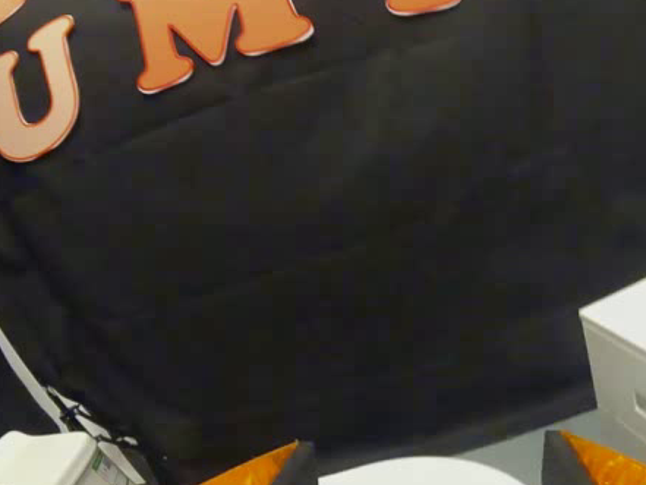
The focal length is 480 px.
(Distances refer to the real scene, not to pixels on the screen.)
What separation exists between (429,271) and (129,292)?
713 mm

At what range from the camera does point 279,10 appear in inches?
36.37

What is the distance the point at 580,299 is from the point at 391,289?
482 mm

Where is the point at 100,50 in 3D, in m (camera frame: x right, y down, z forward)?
(-0.539, -0.495, 0.944)

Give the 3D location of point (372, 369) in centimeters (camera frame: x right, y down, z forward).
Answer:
(11.3, 35.6, 113.2)

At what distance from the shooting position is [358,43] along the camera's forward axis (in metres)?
0.940

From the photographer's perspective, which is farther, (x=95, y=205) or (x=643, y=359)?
(x=95, y=205)

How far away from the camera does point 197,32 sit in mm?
939

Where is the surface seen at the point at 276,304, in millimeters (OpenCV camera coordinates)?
(-110, 158, 1086)

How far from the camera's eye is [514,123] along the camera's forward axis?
0.972 metres

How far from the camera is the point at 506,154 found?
990mm

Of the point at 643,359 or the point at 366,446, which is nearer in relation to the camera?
the point at 643,359

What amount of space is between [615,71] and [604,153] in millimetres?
240

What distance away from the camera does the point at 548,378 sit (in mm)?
1136

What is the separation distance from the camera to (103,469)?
587mm

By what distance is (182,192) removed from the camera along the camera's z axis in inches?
40.32

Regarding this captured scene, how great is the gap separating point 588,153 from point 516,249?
0.317 meters

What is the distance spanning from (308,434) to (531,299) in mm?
711

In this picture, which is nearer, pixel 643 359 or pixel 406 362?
pixel 643 359

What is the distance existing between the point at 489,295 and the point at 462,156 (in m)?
0.380

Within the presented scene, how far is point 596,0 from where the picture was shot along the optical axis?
2.895 feet
